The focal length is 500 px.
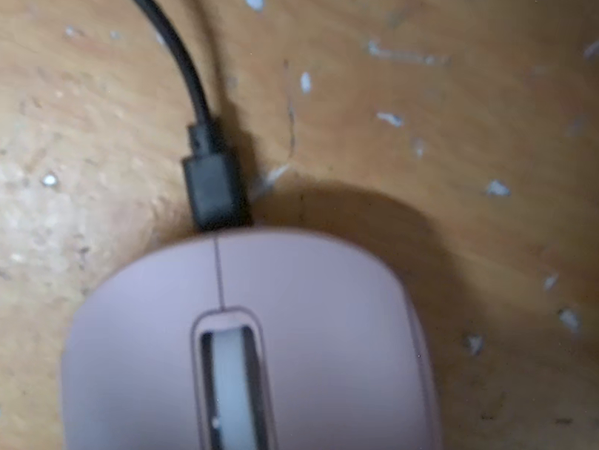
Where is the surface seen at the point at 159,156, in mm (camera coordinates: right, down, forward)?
(-25, -12, 86)

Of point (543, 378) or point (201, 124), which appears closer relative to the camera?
point (201, 124)

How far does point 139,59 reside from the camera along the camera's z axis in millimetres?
82

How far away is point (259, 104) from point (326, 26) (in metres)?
0.02

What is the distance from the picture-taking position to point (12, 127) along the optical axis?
0.271 ft

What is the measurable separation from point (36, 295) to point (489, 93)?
8.9cm

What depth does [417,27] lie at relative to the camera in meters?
0.09

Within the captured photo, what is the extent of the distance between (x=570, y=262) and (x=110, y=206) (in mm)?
85

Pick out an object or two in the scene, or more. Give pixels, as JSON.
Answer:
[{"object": "wireless mouse", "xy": [256, 435]}, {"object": "black cable plug", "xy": [212, 187]}]

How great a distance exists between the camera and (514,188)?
9.4cm

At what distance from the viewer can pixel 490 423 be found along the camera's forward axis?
0.10m

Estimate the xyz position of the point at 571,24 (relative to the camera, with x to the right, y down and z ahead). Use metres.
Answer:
(0.044, -0.031, 0.089)

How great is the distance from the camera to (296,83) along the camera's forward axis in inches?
3.39

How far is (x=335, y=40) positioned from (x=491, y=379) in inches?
2.63

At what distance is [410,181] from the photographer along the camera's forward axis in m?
0.09

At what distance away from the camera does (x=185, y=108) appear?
8.5cm
